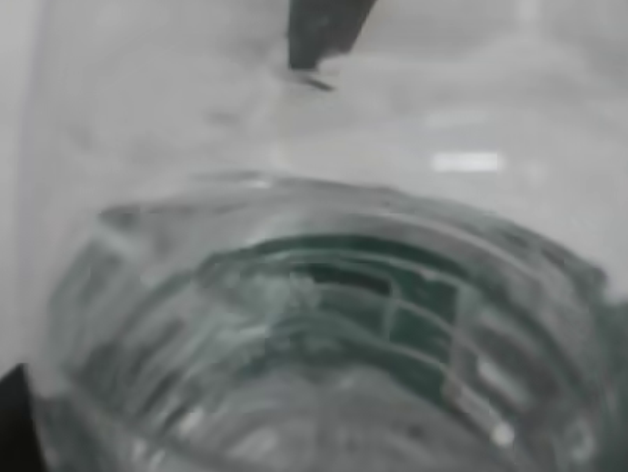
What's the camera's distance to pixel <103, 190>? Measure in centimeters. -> approximately 25.9 centimeters
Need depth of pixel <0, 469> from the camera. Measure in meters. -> approximately 0.086 meters
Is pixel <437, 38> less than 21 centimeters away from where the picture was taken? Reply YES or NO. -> NO
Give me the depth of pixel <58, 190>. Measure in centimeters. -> approximately 25.7 centimeters
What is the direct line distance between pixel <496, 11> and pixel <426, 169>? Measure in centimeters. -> approximately 15.4 centimeters
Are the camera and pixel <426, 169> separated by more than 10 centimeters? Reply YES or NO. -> YES
